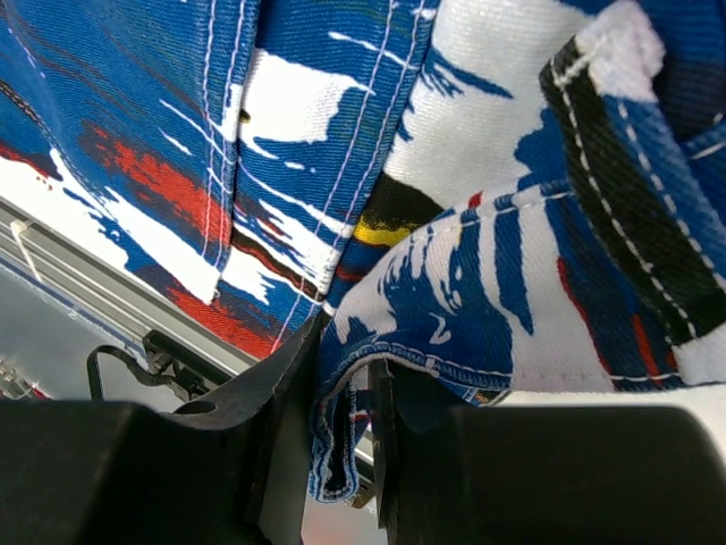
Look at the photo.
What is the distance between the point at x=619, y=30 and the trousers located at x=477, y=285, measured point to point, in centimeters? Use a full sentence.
The point at x=619, y=30 and the trousers located at x=477, y=285 are 5.1 centimeters apart.
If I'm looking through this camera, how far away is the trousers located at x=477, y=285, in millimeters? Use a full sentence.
The trousers located at x=477, y=285 appears at a camera distance of 96 millimeters.
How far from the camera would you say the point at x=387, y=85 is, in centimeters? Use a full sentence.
The estimated depth of the point at x=387, y=85 from the camera is 9.5 centimeters.
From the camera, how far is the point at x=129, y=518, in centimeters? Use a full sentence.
The range from the camera to the point at x=129, y=518 is 4.1 centimeters.
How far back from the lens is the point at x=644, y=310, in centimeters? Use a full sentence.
From the lens, the point at x=644, y=310 is about 7.8 centimeters away.
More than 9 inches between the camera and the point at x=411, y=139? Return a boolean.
False
